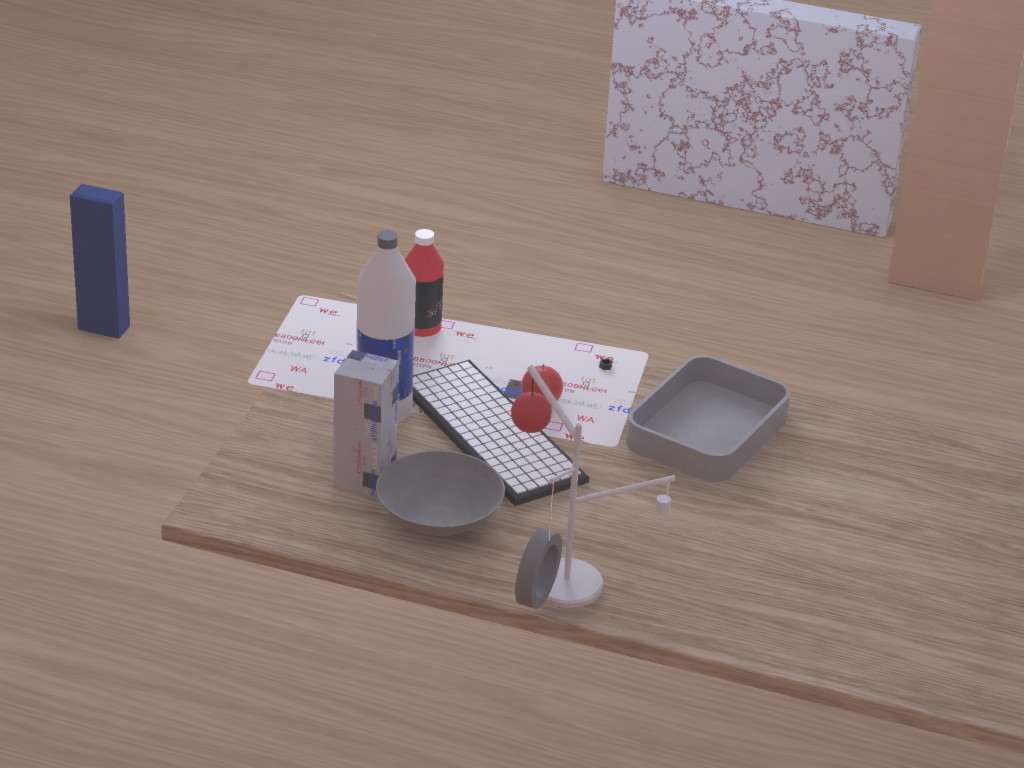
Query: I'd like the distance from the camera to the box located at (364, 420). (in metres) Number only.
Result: 3.45
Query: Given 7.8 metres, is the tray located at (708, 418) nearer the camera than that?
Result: yes
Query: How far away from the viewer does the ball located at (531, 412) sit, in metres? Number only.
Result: 3.26
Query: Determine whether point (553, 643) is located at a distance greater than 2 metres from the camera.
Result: yes
